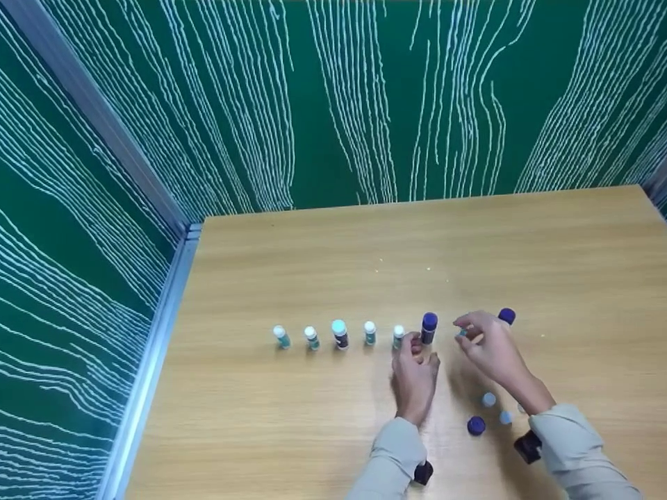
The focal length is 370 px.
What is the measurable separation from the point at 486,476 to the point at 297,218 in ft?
2.195

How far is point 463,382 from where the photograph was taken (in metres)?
0.660

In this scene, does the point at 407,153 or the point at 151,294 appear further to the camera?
the point at 151,294

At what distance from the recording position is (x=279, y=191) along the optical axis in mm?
925

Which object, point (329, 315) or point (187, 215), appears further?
point (187, 215)

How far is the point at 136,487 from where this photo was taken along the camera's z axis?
63.4 cm

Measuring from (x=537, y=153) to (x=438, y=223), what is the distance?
0.866ft

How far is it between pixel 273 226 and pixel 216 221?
170 mm

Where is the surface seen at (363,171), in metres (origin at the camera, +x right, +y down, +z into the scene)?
(0.071, -0.186, 0.864)

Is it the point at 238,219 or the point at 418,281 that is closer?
the point at 418,281

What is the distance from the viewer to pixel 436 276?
801 millimetres

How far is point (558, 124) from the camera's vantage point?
0.750m

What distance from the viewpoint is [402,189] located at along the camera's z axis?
0.911 metres

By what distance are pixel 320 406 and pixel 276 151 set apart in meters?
0.537

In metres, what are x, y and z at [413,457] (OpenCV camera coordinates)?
(0.113, 0.292, 0.514)

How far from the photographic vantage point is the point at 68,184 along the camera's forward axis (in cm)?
67.0

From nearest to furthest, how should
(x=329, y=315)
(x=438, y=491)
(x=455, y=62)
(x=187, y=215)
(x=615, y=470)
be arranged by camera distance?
(x=615, y=470)
(x=438, y=491)
(x=455, y=62)
(x=329, y=315)
(x=187, y=215)

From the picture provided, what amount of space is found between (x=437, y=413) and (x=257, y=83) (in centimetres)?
68.6

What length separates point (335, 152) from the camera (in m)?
0.817

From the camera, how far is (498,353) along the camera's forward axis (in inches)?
20.07

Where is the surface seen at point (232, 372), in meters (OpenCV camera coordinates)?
(-0.201, 0.242, 0.729)

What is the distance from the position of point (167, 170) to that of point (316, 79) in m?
0.433

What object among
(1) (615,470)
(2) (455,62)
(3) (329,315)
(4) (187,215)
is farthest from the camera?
(4) (187,215)
